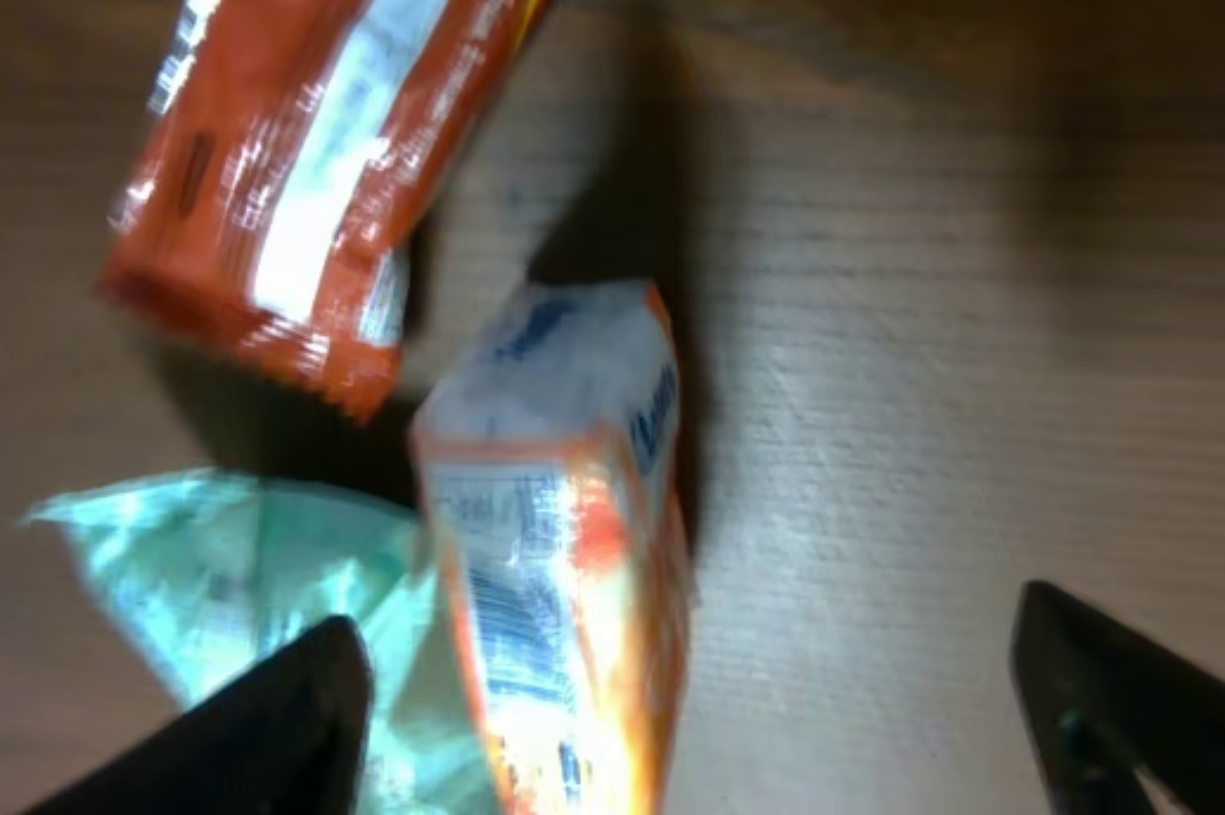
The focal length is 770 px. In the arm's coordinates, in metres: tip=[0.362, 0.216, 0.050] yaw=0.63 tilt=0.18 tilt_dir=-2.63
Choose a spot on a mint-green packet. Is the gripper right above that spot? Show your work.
Mint-green packet: at (226, 555)
Where the gripper would land: (680, 615)
Gap right in the image: about -0.082 m
Gap up in the image: about -0.011 m, after correcting for the viewing angle (in raw pixels, the point is above the landing spot)
Image right, in the arm's axes = (cos(yaw), sin(yaw)) = (cos(0.63), sin(0.63)) = (0.808, 0.589)
Image up, in the arm's axes = (-sin(yaw), cos(yaw)) = (-0.589, 0.808)
Move = gap right * image right + gap up * image up = -0.082 * (0.808, 0.589) + (-0.011) * (-0.589, 0.808) = (-0.060, -0.057) m
Goal = tip + move = (0.362, 0.216) + (-0.060, -0.057) = (0.302, 0.159) m
Distance to move = sqrt((-0.060)^2 + (-0.057)^2) = 0.083 m
Lined up (within 0.02 m)? 0.083 >= 0.02, so no
